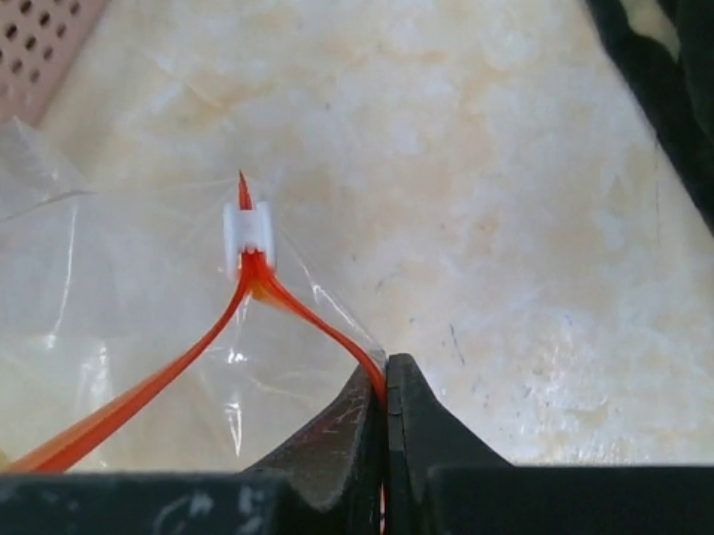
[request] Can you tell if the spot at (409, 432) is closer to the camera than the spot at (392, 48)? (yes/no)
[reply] yes
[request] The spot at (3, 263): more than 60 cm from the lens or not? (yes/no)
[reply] no
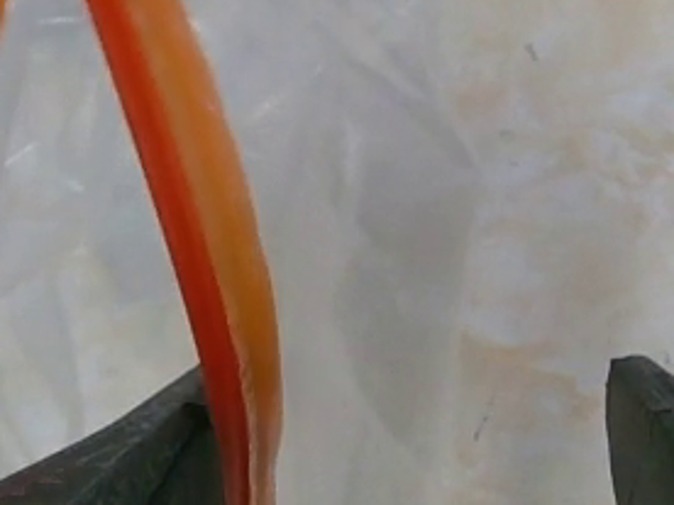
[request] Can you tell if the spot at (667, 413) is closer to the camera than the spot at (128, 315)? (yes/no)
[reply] yes
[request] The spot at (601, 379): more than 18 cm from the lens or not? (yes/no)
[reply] yes
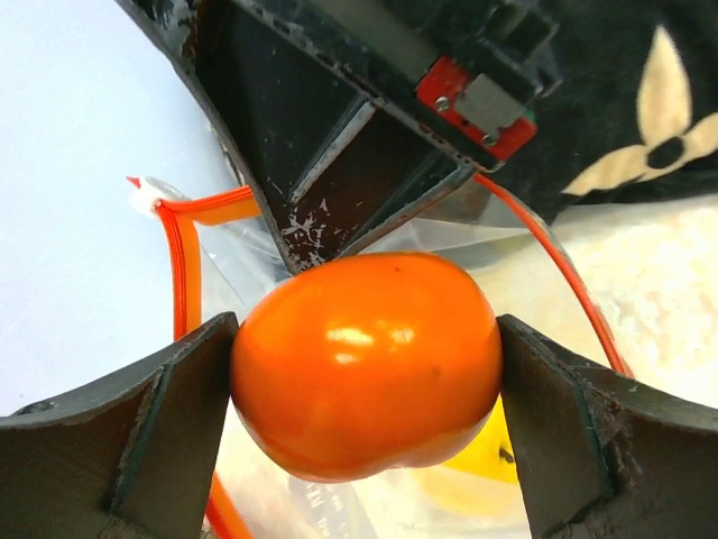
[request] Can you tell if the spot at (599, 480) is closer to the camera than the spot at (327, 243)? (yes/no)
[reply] yes
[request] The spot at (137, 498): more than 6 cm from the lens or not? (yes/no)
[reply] yes
